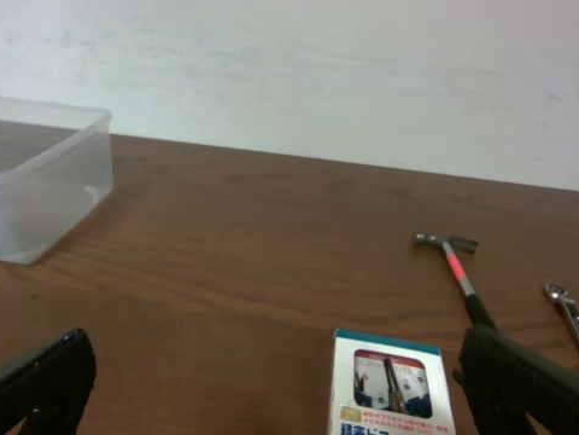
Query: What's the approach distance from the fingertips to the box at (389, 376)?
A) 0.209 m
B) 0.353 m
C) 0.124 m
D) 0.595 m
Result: C)
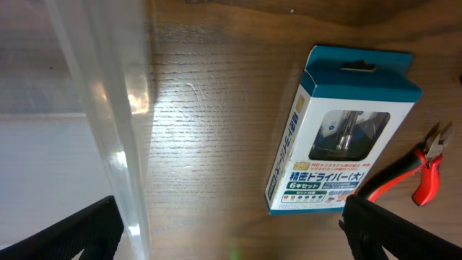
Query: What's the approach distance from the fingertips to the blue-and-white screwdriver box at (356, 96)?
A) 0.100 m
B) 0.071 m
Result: B)
